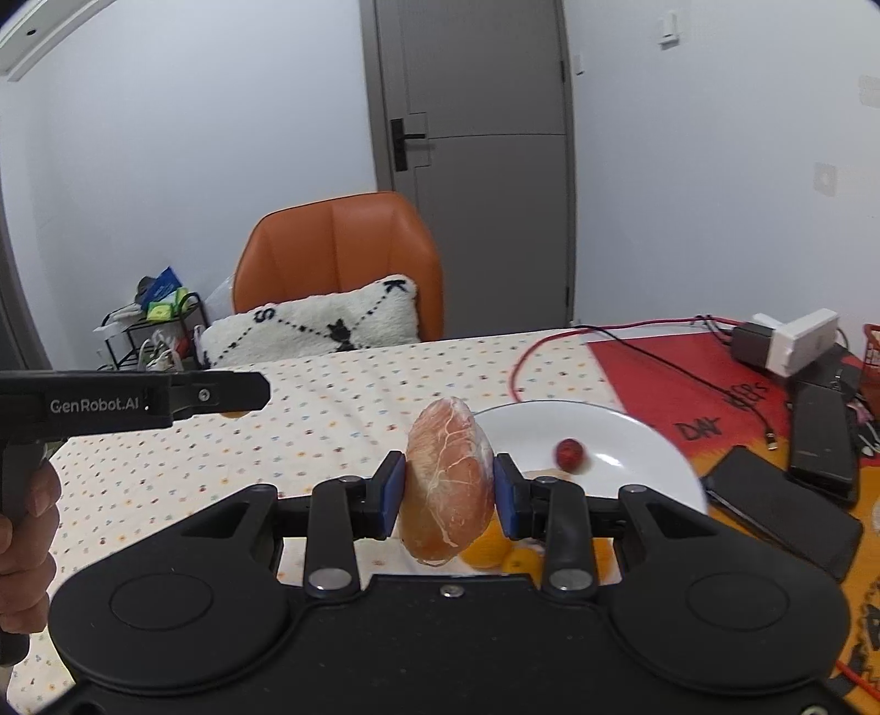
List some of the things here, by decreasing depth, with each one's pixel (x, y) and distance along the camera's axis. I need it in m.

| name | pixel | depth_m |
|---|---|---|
| black metal rack | [193, 304] | 1.739 |
| gray door | [474, 94] | 1.485 |
| orange leather chair | [348, 243] | 0.900 |
| white fluffy pillow | [381, 313] | 0.831 |
| red fruit | [570, 456] | 0.300 |
| white plate | [622, 450] | 0.296 |
| orange fruit | [489, 550] | 0.228 |
| orange fruit | [520, 560] | 0.221 |

